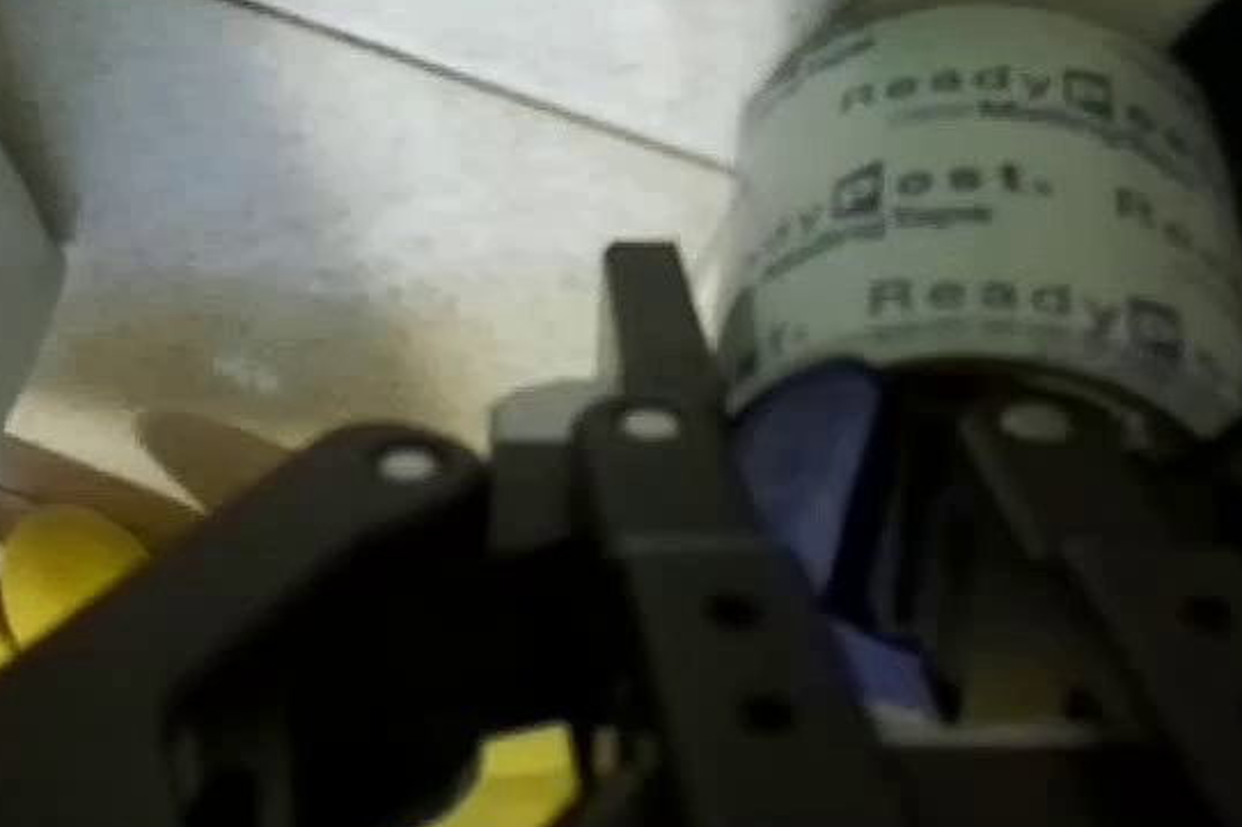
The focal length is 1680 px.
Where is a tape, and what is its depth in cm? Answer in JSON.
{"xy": [986, 184], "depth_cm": 14.8}
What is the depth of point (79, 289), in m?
0.23
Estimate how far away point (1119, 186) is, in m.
0.15
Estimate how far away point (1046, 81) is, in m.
0.16
